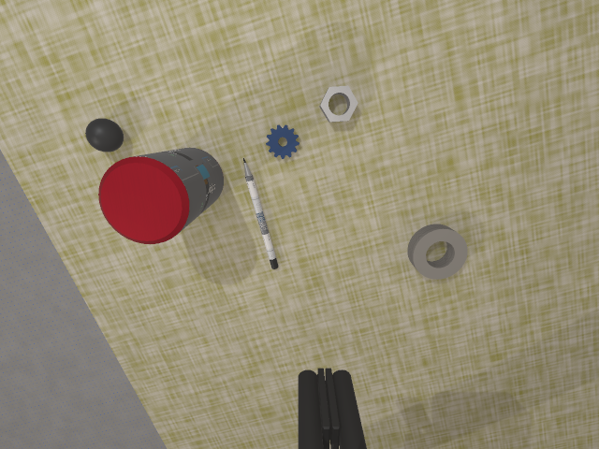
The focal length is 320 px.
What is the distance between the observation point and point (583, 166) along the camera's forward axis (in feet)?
1.132

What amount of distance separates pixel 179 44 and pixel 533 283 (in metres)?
0.476

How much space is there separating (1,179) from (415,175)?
1.316 meters

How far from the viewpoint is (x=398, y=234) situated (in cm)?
36.6

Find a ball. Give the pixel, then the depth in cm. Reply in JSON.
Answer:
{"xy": [104, 135], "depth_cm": 30.4}

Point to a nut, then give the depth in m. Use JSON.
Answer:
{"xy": [348, 98], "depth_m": 0.309}

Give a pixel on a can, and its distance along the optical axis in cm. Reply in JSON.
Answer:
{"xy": [159, 193], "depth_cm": 22.8}

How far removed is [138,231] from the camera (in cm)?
23.6

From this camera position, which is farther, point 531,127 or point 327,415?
point 531,127

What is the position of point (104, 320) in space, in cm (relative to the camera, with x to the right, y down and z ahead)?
(-24.4, 12.0, 39.7)

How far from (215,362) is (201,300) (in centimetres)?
9.1

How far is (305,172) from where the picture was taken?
34.6 cm

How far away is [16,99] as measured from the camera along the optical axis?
323mm

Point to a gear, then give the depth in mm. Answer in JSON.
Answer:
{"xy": [277, 146], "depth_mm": 329}

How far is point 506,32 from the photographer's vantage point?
308 mm

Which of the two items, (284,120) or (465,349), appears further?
(465,349)

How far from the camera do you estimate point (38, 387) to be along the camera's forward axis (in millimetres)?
1293

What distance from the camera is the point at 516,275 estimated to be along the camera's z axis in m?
0.382

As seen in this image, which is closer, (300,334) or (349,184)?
(349,184)

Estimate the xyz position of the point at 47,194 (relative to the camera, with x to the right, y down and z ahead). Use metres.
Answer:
(-0.278, -0.034, 0.351)

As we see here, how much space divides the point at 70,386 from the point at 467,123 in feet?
5.414

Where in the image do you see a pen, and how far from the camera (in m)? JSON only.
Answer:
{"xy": [260, 216], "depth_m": 0.351}
